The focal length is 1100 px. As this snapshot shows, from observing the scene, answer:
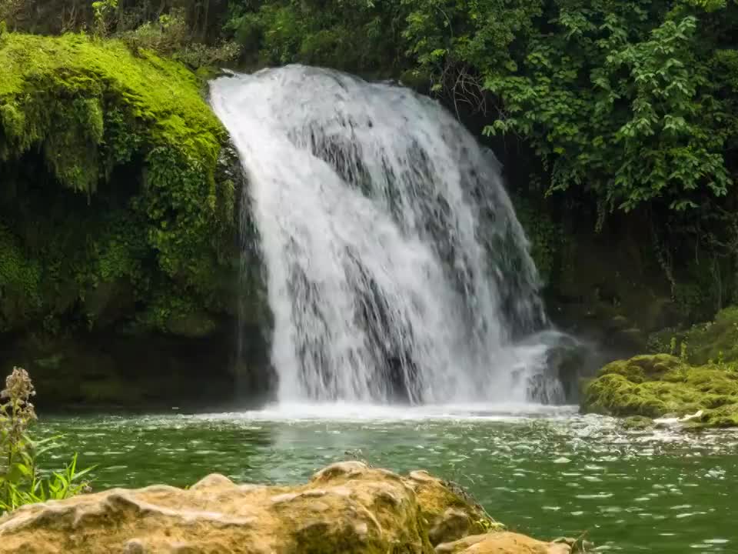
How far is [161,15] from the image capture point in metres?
19.7

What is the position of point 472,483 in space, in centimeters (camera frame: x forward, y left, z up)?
(776, -73, -145)

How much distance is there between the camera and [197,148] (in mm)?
14866

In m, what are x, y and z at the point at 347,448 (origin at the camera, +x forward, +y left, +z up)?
(9.71, 0.19, -1.51)

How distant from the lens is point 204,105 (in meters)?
16.0

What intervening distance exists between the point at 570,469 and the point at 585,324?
10586mm

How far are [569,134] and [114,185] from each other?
7.40 metres

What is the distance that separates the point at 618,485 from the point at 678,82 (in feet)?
36.5

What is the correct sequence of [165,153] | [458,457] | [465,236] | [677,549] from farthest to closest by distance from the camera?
1. [465,236]
2. [165,153]
3. [458,457]
4. [677,549]

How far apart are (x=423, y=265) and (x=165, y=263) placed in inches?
160

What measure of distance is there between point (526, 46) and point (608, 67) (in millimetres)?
1552

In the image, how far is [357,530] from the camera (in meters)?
3.80

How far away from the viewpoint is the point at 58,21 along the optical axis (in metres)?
21.3

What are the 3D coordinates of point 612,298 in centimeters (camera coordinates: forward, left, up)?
(1888, -415, -37)

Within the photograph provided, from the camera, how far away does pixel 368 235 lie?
16.4 metres

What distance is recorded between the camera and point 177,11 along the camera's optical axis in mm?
21297

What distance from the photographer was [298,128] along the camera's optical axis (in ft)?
56.7

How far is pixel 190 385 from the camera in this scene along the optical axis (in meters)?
16.5

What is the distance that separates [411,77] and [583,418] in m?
8.57

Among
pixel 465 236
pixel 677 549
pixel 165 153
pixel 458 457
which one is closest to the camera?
pixel 677 549

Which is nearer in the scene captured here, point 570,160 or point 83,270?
point 83,270

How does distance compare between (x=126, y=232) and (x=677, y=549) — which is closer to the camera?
(x=677, y=549)

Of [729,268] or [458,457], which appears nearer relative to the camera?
[458,457]
